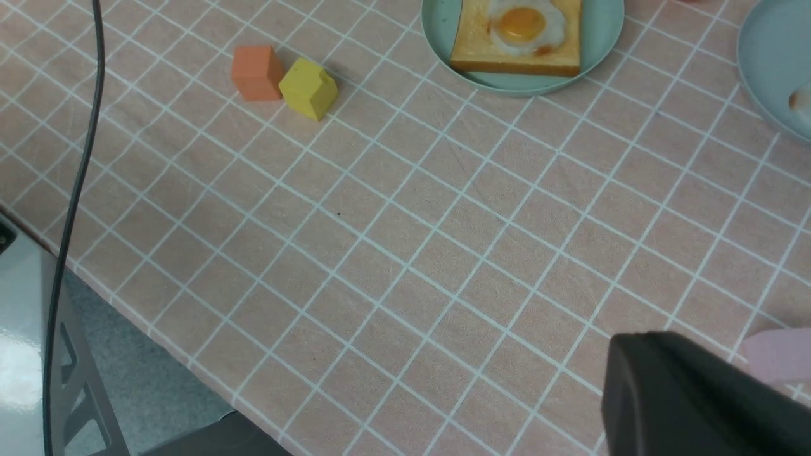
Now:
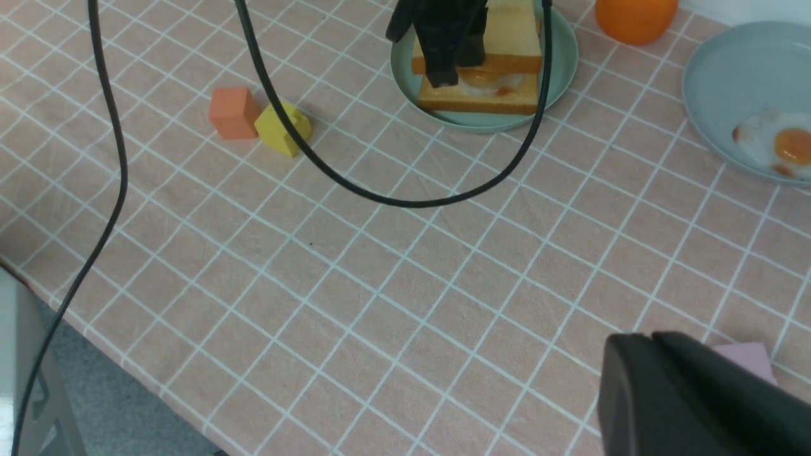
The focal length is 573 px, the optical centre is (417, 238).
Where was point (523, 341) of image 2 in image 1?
[559, 319]
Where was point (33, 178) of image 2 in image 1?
[52, 140]
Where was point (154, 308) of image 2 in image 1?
[180, 278]
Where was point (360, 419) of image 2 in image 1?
[390, 395]
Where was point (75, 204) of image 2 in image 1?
[96, 167]
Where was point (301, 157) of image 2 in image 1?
[328, 121]
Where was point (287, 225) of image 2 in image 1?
[314, 194]
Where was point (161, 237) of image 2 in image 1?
[185, 203]
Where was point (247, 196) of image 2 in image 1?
[272, 161]
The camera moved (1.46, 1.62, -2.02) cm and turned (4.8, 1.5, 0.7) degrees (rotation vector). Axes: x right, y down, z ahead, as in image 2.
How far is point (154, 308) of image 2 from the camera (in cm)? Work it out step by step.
Same point in image 1: (180, 278)
Lens distortion: small
With the camera's turn undone = (180, 278) rotated by (-4.8, -1.5, -0.7) degrees = (161, 330)
Parallax in y = 330 − 308 = 22 px
Pixels from centre = 330 − 238 = 92 px
Depth = (focal length × move down − pixels from centre × move ahead) ÷ parallax = (573 × 1.62 − 92 × (-2.02)) ÷ 22 = (928.26 − (-185.84)) ÷ 22 = 1114.1 ÷ 22 = 50.6 cm
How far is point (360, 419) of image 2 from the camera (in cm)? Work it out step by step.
Same point in image 1: (390, 395)
Lens distortion: small
With the camera's turn undone = (390, 395) rotated by (-4.8, -1.5, -0.7) degrees = (376, 449)
Parallax in y = 449 − 419 = 30 px
Pixels from centre = 449 − 238 = 211 px
Depth = (focal length × move down − pixels from centre × move ahead) ÷ parallax = (573 × 1.62 − 211 × (-2.02)) ÷ 30 = (928.26 − (-426.22)) ÷ 30 = 1354.48 ÷ 30 = 45.1 cm
